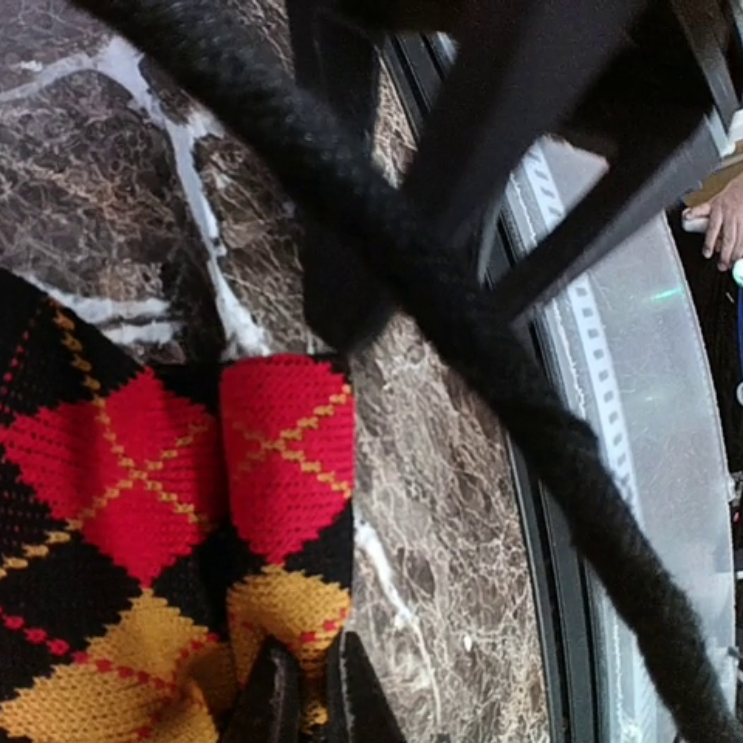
Tell me whether the knit at (70, 534) is left or right of the end effector.
left

